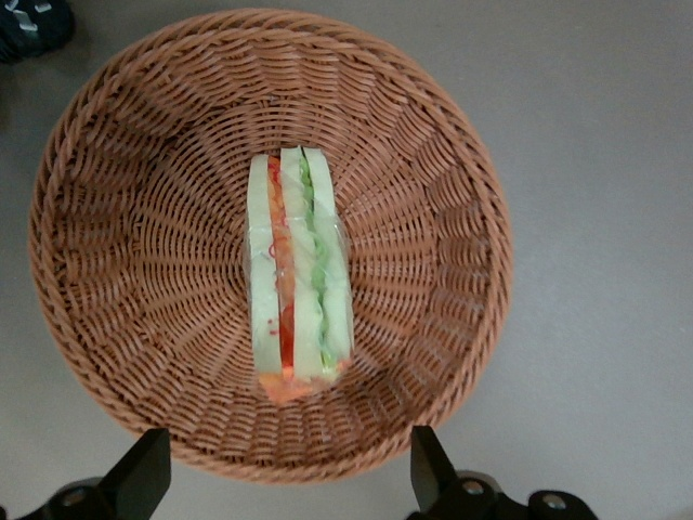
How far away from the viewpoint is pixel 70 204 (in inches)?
10.09

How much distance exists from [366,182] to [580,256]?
16.6 centimetres

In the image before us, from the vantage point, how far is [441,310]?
0.29m

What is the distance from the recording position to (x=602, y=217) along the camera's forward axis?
0.30 metres

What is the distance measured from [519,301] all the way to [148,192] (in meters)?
0.28

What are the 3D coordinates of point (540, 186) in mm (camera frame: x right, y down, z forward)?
(135, -55, 294)

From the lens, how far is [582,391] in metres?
0.33

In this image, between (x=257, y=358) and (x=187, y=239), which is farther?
(x=187, y=239)

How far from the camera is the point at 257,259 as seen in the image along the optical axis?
21.8 centimetres

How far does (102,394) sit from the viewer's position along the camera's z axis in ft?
0.91

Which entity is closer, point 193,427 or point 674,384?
point 193,427

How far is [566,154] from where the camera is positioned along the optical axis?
11.40 inches

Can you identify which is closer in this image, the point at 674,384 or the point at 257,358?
the point at 257,358

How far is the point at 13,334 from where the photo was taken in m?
0.33

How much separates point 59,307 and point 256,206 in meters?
0.14

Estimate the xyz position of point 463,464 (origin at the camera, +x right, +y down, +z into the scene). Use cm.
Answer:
(9.5, 16.5, 34.6)

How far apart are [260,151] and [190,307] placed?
122 millimetres

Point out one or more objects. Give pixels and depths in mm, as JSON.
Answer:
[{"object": "triangular white-bread sandwich", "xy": [298, 277], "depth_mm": 205}, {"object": "round reddish-brown woven wicker basket", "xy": [119, 172], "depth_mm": 270}]
